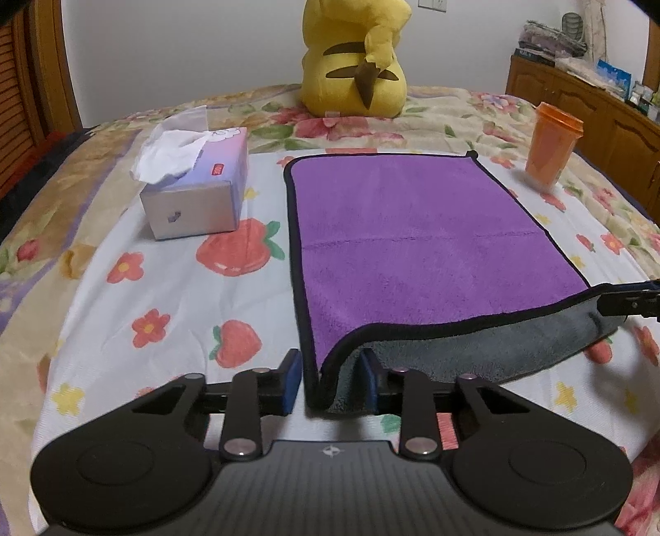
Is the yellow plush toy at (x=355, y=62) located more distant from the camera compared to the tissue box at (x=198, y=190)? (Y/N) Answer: Y
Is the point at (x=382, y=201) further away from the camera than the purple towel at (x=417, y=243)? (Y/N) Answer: Y
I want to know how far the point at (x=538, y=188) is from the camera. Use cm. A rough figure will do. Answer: 39 centimeters
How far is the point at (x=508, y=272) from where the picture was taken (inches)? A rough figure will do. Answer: 10 inches
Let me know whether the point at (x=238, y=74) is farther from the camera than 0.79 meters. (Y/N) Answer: Y
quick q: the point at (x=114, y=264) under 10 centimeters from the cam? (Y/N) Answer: N
